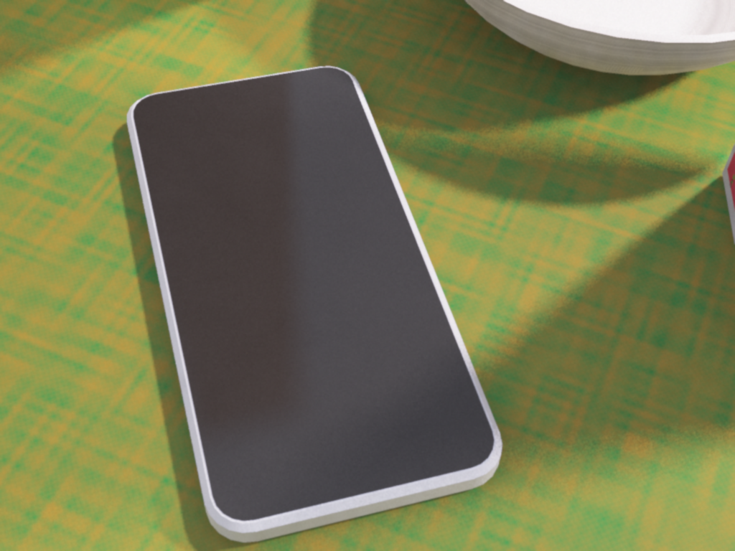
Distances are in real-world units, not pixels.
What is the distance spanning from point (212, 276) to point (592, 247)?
4.12 inches

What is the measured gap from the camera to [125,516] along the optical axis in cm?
24.4

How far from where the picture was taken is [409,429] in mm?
251

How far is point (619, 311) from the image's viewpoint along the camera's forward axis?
0.285m

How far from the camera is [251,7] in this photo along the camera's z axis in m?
0.359

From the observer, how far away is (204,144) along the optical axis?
307 mm

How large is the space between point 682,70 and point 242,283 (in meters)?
0.144

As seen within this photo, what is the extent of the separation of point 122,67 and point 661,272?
17.6 centimetres

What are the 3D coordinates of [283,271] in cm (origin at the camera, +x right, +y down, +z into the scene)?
(-2.2, -0.1, 27.9)

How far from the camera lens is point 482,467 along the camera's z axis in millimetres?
246

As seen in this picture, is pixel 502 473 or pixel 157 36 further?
pixel 157 36

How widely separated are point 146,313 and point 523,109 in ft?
0.436

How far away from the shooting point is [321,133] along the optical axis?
311mm

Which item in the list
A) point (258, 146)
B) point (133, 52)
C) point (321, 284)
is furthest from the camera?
point (133, 52)

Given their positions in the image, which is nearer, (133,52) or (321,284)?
(321,284)

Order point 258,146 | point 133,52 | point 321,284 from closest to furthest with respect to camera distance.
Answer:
point 321,284, point 258,146, point 133,52

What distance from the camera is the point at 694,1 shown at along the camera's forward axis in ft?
1.187

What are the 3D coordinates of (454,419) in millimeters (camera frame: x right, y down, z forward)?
(21, 34, 253)

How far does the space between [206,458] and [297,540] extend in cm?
2.8

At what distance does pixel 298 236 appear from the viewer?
0.941 ft

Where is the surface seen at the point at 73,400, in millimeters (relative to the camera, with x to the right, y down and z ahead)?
(-72, 31, 263)

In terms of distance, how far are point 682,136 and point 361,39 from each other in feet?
0.348
